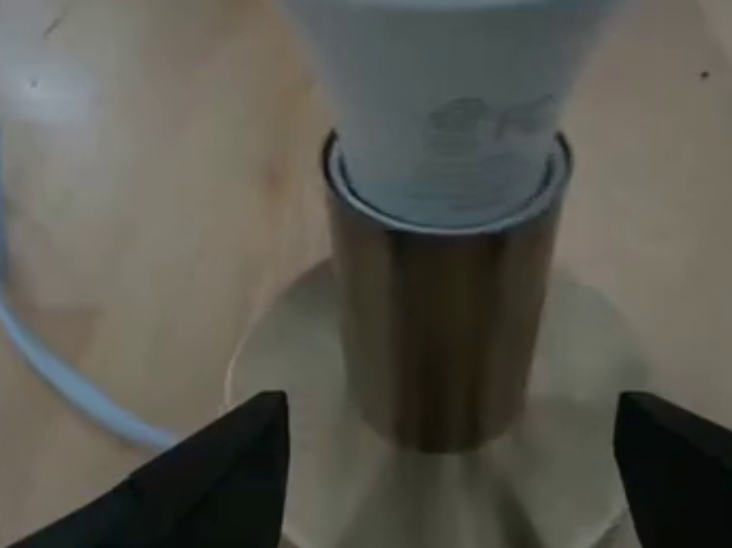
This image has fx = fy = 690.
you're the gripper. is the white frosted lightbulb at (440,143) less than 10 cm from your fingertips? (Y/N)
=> Y.
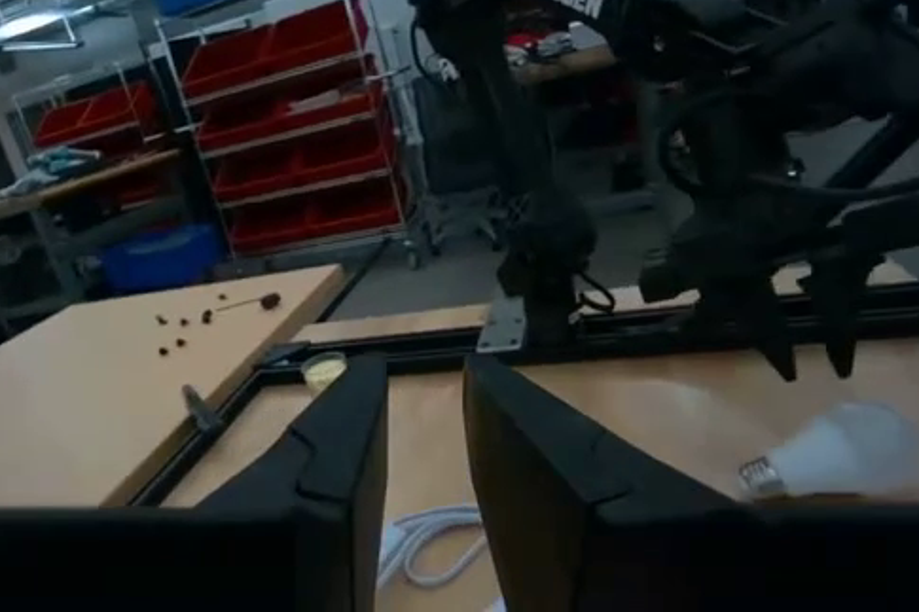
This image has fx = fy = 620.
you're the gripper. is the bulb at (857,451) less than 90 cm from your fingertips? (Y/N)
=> Y.
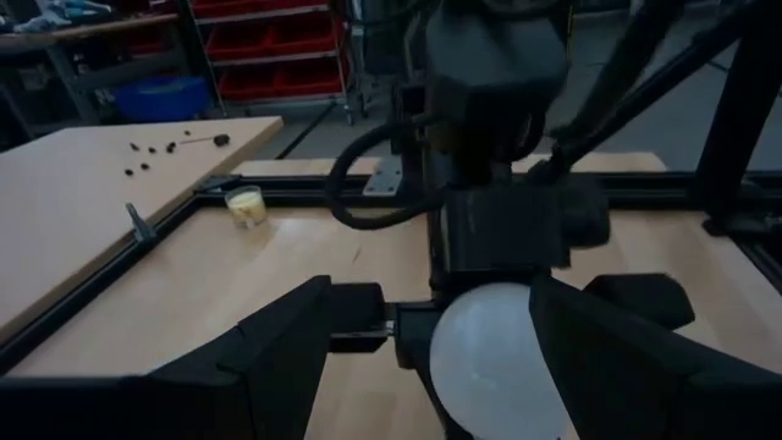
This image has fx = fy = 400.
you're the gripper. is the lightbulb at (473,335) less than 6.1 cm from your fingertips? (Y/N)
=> Y.
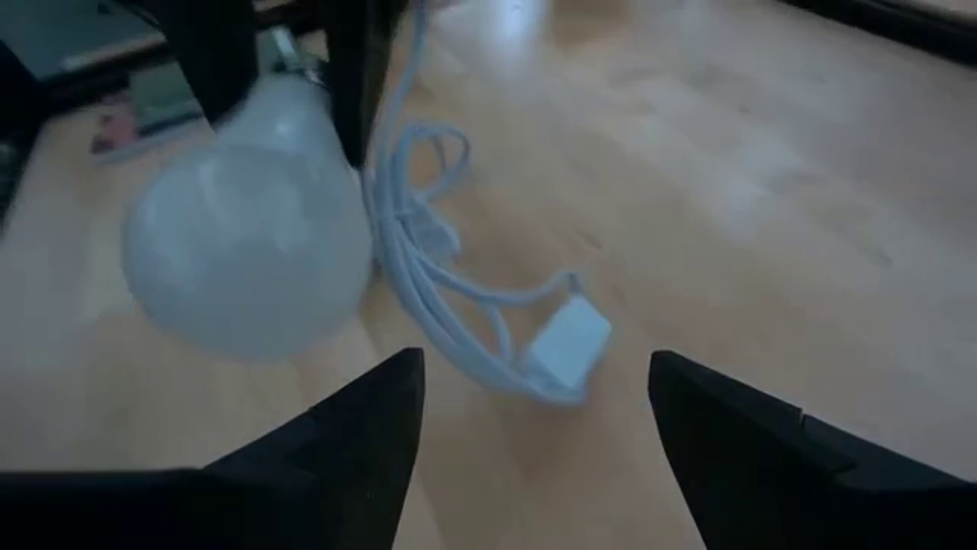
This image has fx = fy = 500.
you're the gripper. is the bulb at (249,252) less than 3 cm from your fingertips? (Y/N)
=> N.
